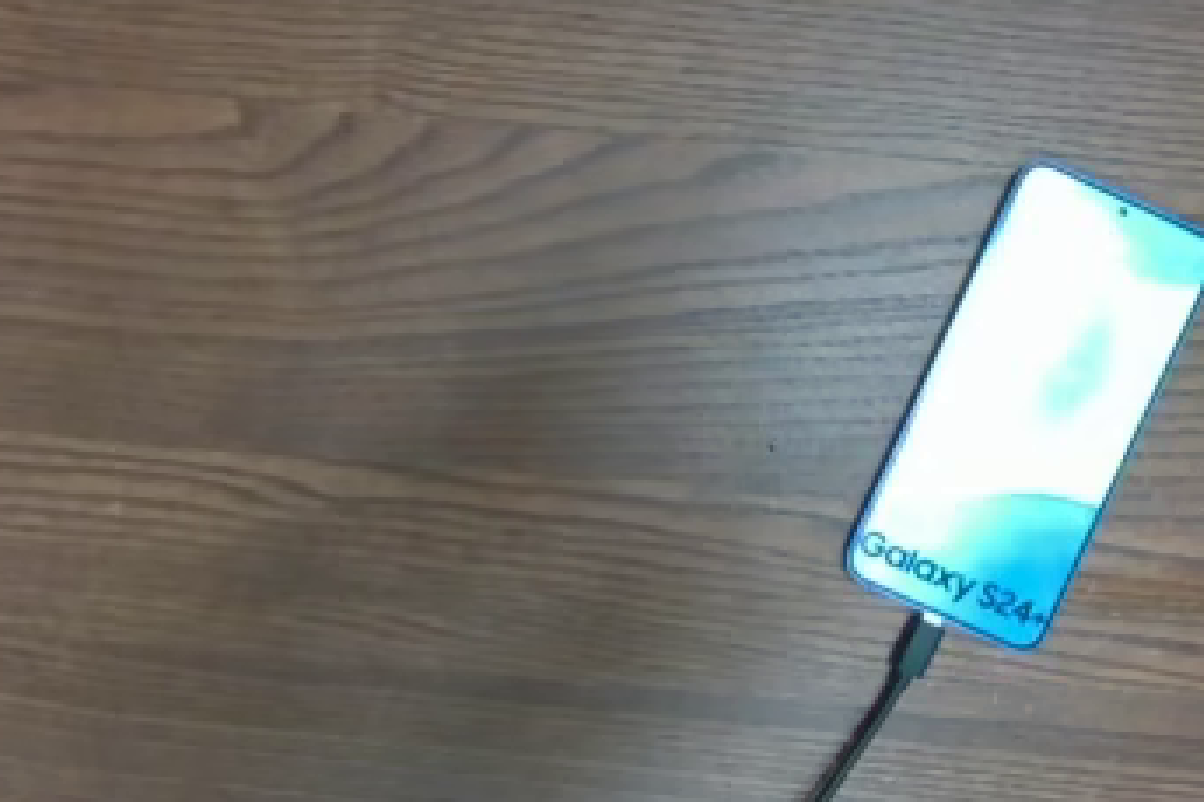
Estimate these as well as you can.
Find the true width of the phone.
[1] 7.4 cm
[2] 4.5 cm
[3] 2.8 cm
[1]
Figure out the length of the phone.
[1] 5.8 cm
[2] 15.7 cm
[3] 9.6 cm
[2]
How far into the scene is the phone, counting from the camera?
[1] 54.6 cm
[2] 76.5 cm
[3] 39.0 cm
[3]
